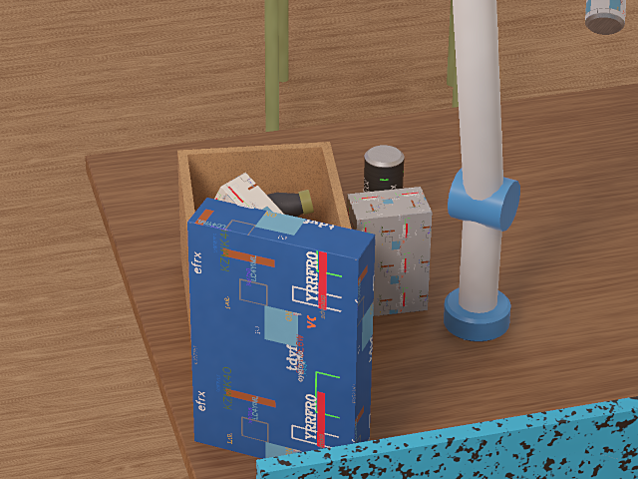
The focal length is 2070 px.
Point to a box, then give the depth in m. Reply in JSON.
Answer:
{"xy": [396, 245], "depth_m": 2.620}

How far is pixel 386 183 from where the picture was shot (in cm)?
274.8

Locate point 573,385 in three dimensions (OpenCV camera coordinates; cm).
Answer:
(31.5, 18.1, 255.6)

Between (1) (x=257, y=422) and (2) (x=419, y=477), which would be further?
(1) (x=257, y=422)

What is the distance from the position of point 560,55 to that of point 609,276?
2026 mm

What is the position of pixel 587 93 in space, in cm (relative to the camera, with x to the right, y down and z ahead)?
(41.2, -22.4, 316.6)

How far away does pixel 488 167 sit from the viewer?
8.158 feet

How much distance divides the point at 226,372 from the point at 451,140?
78.8 centimetres

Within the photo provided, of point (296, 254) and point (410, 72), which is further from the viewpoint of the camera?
point (410, 72)

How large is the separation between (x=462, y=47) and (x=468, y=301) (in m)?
0.393

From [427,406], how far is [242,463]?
0.247 metres

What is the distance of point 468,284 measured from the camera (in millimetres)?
2605

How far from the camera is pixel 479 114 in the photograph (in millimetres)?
2426

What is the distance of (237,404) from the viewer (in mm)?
2402

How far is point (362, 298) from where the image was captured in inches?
89.48

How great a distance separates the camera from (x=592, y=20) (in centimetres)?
275.5

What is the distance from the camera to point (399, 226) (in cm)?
260.4

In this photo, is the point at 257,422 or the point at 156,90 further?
the point at 156,90
